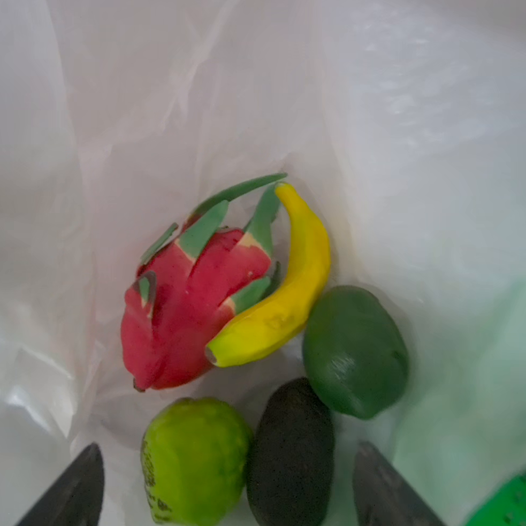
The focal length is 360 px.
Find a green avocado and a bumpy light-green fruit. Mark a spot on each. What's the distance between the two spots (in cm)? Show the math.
Green avocado: at (352, 352), depth ≈ 21.2 cm
Bumpy light-green fruit: at (195, 462), depth ≈ 21.5 cm
Difference across the image ≈ 11.2 cm
Depth difference = 21.5 - 21.2 = 0.3 cm
Distance = √(difference across the image² + depth difference²) = √(11.2² + 0.3²) = 11.2 cm
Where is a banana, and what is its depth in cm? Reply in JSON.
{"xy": [283, 296], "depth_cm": 25.1}
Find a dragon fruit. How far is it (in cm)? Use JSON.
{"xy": [184, 317], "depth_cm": 23.8}
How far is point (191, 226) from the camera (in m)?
0.259
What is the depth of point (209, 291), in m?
0.243
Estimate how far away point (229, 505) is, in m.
0.222
